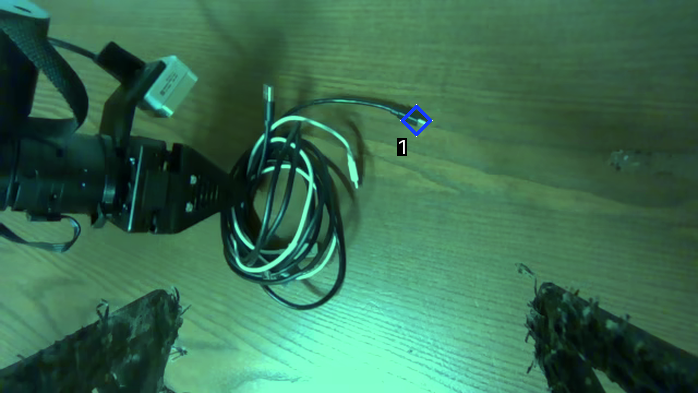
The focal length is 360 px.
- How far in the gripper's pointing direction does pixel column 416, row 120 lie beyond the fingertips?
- 9.0 inches
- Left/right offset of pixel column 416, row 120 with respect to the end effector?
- Right: 2.3 inches
